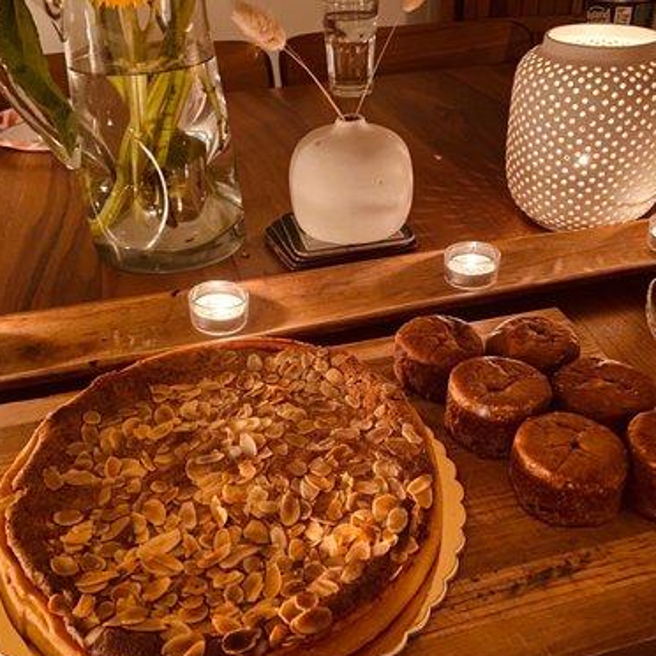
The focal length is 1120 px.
The black square coaster near <328, 253> appears at a camera distance of 93 cm.
The camera sees the ceramic lantern near <593, 124> at a depth of 90 cm.
When the surface at <140, 258> and the surface at <141, 482> are compared by camera distance, the farther is the surface at <140, 258>.
The estimated depth of the surface at <572, 103> from the camera is 89 cm.
As far as I can tell, the surface at <138, 508> is 70 cm from the camera.
